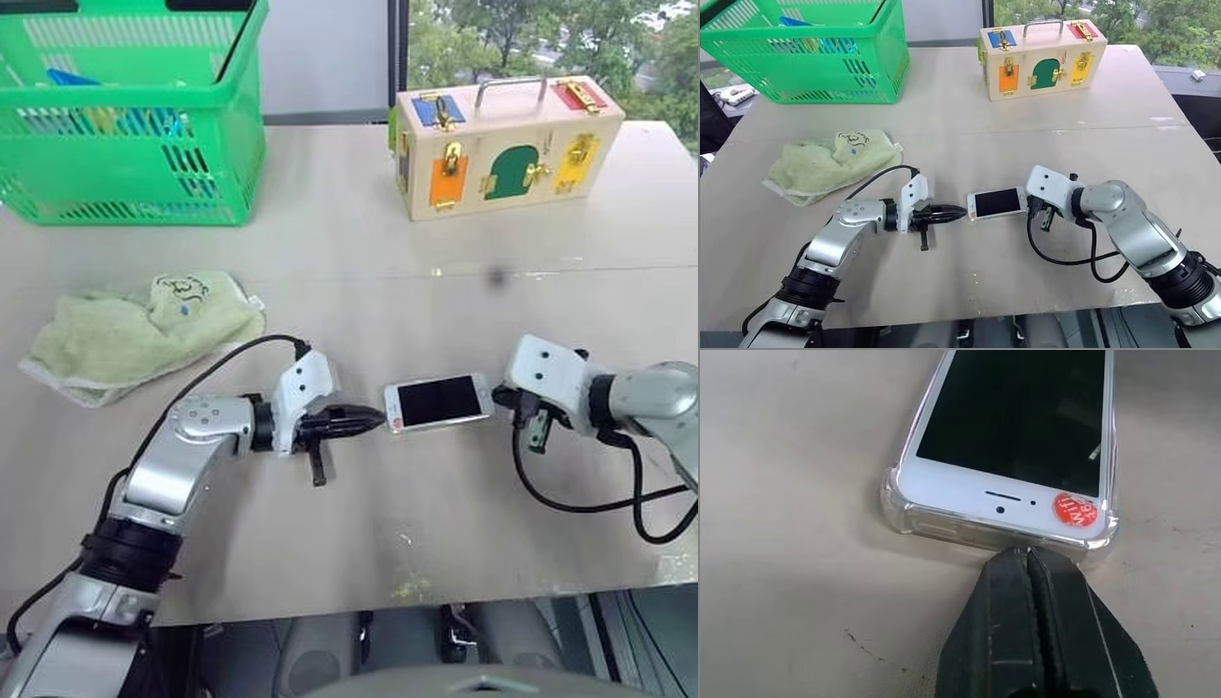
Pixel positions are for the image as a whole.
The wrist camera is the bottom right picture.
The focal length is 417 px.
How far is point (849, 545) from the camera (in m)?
0.102
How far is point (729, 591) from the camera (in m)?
0.092
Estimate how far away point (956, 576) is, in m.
0.103
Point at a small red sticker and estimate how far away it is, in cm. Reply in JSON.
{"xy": [1076, 511], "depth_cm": 10.8}
